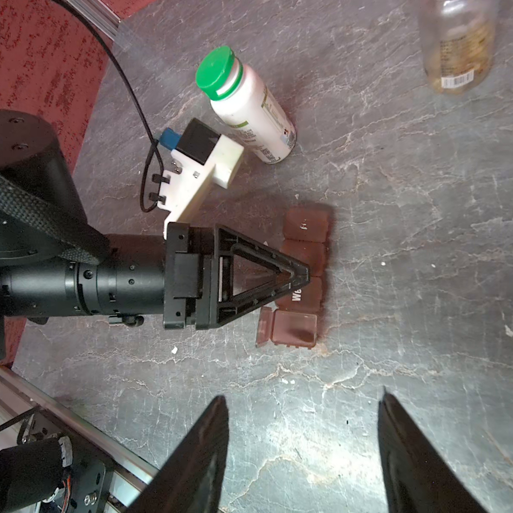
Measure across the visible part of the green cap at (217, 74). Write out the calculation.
True size: about 3.7 cm
Opposite edges: (202, 90), (235, 57)
Apparent size = sqrt((235 - 202)^2 + (90 - 57)^2) = 47 px
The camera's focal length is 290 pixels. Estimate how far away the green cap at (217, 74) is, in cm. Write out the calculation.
Distance = focal length * true size / apparent size = 290 * 3.7 / 47 = 22.8 cm
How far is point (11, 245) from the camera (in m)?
0.152
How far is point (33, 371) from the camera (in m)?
0.474
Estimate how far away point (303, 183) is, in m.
0.303
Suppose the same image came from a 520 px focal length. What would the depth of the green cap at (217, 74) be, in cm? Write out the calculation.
Distance = focal length * true size / apparent size = 520 * 3.7 / 47 = 40.9 cm
